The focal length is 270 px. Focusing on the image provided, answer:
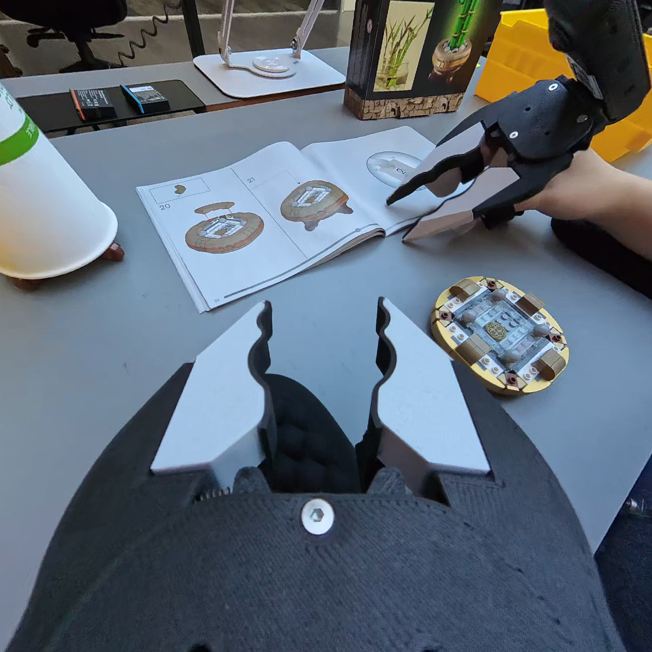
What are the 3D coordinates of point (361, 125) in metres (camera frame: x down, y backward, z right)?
(-0.297, -0.405, 0.052)

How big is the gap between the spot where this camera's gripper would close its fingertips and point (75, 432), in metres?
0.17

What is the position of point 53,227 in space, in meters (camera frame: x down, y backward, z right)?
(-0.066, -0.183, -0.183)

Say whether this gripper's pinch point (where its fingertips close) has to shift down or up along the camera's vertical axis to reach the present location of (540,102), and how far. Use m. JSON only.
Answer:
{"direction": "up", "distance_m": 0.168}

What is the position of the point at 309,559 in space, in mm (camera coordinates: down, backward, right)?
(38, -45, -3)

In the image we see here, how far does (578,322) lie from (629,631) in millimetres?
208

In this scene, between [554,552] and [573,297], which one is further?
[573,297]

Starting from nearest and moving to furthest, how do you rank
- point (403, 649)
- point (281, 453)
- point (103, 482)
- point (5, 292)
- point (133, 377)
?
point (403, 649)
point (103, 482)
point (281, 453)
point (133, 377)
point (5, 292)

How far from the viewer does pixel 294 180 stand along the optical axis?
297mm

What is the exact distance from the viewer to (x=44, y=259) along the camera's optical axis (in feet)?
0.63

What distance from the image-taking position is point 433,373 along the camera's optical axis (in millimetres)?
87

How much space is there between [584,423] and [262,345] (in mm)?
242

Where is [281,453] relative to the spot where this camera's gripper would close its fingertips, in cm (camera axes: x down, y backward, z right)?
(8.6, 0.0, -2.4)

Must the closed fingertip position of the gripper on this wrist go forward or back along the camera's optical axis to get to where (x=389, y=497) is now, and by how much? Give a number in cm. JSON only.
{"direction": "back", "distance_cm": 10.0}

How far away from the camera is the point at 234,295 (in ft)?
0.74

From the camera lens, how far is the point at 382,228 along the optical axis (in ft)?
0.95

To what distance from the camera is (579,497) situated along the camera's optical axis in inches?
6.85

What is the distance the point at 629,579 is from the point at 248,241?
347mm

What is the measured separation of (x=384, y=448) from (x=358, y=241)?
0.740ft

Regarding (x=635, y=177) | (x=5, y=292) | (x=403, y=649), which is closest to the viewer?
(x=403, y=649)

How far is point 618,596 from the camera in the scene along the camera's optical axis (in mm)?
151

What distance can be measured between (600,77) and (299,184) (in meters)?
0.24

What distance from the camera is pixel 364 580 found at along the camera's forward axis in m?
0.04

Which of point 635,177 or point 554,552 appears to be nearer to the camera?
point 554,552

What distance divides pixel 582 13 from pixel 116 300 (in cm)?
34.7

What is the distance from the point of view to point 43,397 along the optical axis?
0.562ft

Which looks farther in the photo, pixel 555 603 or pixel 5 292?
pixel 5 292
